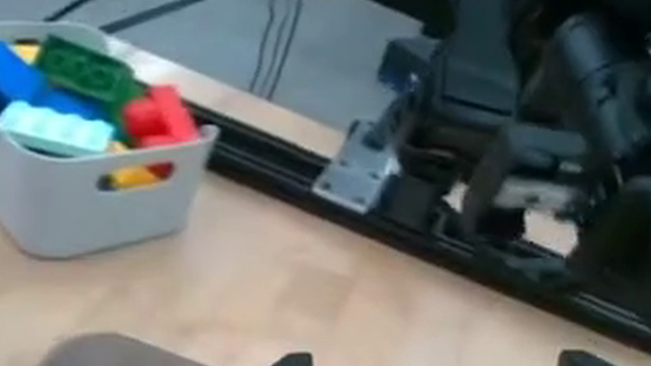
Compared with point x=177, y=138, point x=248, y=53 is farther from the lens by 108.1 in.
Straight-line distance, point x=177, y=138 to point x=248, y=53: 110.7 in.
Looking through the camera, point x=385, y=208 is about 22.8 in away.
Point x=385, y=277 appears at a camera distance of 20.9 in.
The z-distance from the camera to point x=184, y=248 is 19.5 in.
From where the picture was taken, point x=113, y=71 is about 20.0 in away.
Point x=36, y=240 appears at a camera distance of 17.2 in.
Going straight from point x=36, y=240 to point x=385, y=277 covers 10.0 in.
